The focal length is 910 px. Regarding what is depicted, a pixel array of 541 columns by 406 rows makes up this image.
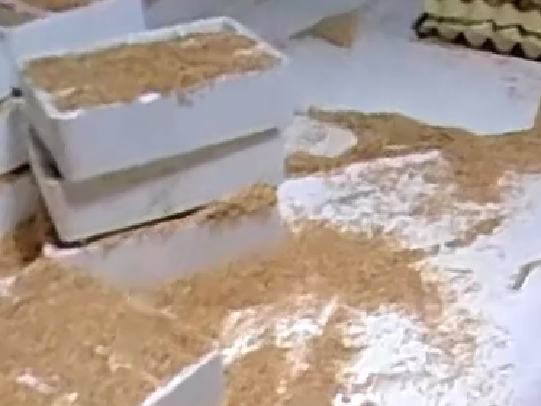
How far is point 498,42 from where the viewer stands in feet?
4.611

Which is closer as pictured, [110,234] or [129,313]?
[129,313]

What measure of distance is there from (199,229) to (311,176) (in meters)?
0.231

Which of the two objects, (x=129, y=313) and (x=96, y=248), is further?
(x=96, y=248)

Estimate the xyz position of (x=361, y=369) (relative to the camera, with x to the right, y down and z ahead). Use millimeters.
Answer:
(88, 157, 866)

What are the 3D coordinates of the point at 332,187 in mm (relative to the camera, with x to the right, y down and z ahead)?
(79, -19, 1137)

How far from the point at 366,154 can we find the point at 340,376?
391 millimetres

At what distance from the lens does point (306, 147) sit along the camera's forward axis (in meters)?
1.217

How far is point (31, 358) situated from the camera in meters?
0.822

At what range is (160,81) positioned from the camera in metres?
0.922

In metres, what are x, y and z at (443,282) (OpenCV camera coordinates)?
(0.184, 0.084, 0.957)

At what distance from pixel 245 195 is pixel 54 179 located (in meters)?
0.184

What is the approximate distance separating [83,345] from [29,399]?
69mm

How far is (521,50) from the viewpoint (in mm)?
1403

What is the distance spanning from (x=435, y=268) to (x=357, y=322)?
4.59 inches

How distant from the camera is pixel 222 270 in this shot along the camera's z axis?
0.976 metres

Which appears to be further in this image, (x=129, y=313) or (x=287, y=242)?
(x=287, y=242)

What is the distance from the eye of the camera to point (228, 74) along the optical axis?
0.903 meters

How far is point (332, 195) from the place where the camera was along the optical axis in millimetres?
1121

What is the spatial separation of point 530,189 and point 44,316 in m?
0.579

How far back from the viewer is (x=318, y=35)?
1513 mm
